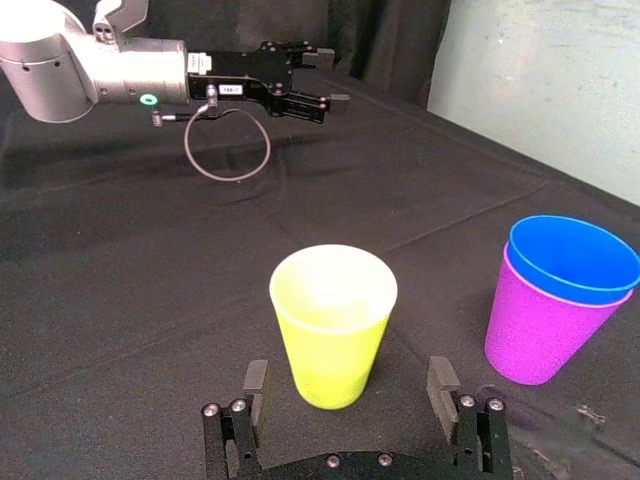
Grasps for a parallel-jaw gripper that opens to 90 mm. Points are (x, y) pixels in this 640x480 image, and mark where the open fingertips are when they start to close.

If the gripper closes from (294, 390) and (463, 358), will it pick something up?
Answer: No

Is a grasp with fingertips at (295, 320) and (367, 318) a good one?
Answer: No

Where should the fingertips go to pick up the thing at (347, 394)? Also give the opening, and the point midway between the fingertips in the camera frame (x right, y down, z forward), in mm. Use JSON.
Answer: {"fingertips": [[256, 318], [409, 325]], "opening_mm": 84, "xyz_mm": [5, 41, 214]}

